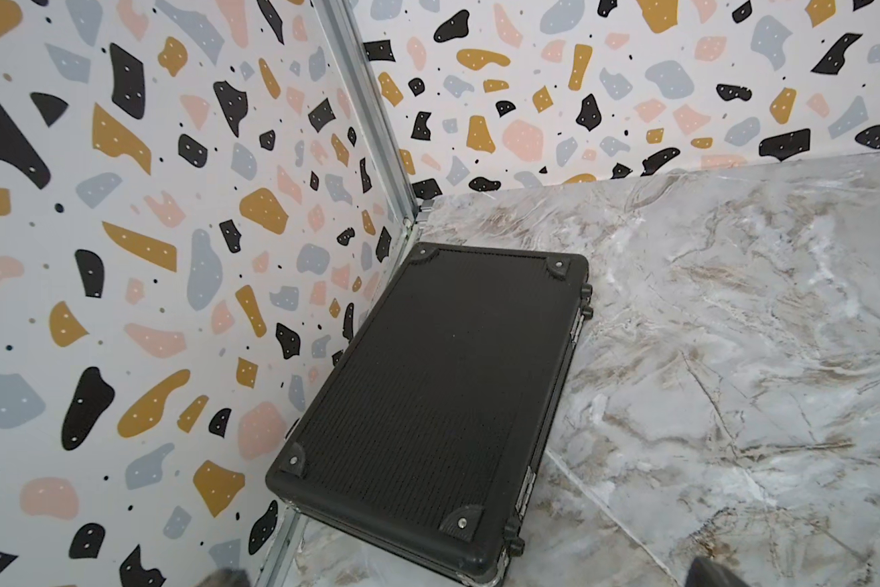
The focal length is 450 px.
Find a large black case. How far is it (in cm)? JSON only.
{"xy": [408, 460], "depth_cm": 34.6}
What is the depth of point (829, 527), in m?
0.309
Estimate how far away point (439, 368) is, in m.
0.397
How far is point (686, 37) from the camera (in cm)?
51.4
